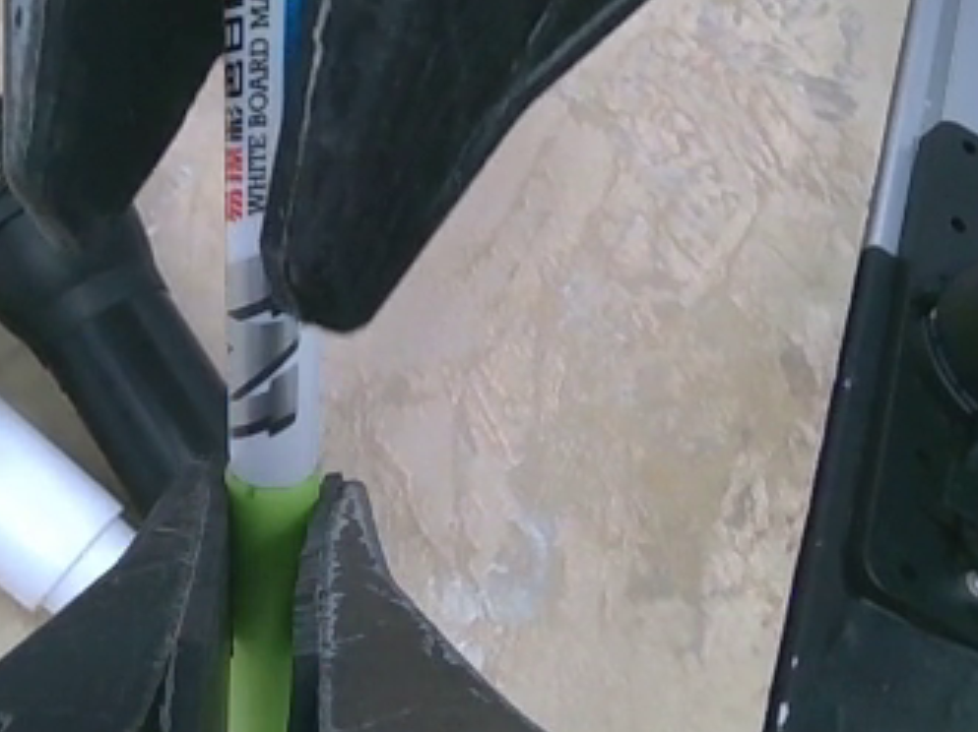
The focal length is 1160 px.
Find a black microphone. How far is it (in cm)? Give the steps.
Pixel: (93, 308)
Edge pixels: (23, 337), (145, 240)
Size in the image = √((145 − 23)² + (337 − 240)²) = 156 px
Real size ≈ 3.7 cm
Depth = focal length × real size ÷ size in the image = 1160 × 3.7 ÷ 156 = 27.5 cm
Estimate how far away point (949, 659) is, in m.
0.335
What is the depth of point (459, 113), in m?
0.096
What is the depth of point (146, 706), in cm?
7.7
